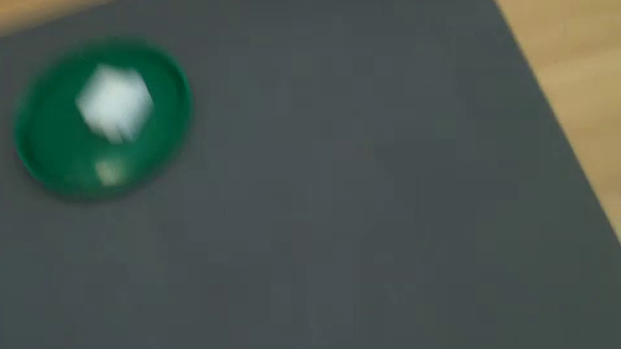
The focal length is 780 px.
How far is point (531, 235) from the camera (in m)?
0.308
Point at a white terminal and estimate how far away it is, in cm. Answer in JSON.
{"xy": [115, 99], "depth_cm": 37.4}
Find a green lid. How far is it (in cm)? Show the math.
Position in the image: (70, 156)
Edge pixels: (31, 173), (175, 64)
Apparent size = sqrt((175 - 31)^2 + (173 - 64)^2) = 181 px
Actual size: about 8.7 cm
Depth = focal length * actual size / apparent size = 780 * 8.7 / 181 = 37.5 cm
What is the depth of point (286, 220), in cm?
33.8
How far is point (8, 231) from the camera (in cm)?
37.0
